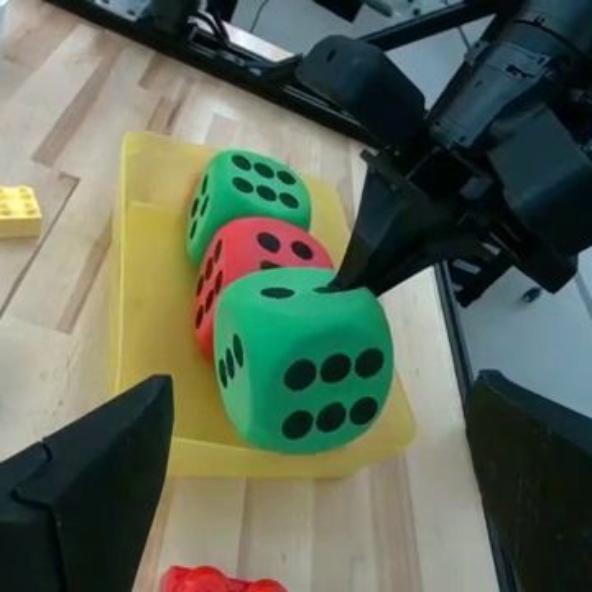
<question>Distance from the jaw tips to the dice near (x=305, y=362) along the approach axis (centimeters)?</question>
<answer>roughly 14.5 cm</answer>
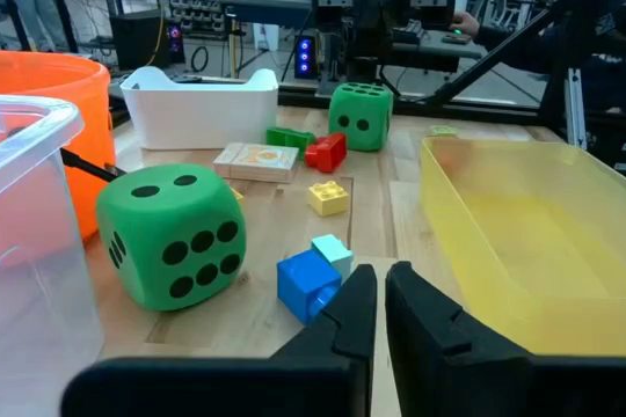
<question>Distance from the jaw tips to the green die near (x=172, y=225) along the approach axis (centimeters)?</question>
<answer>roughly 11.9 cm</answer>
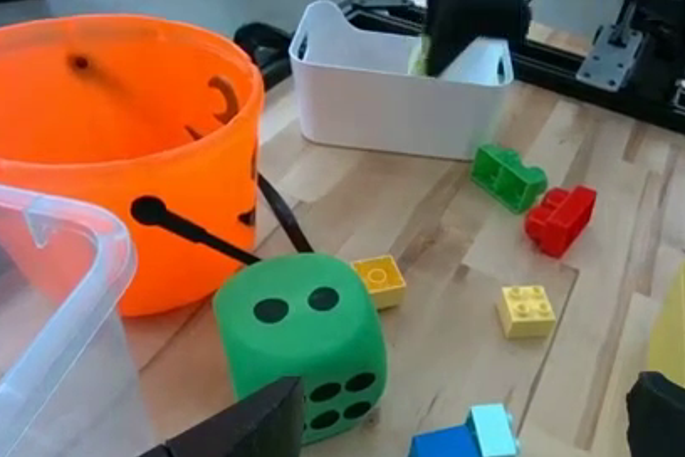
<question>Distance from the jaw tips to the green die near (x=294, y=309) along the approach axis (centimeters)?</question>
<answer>roughly 16.3 cm</answer>
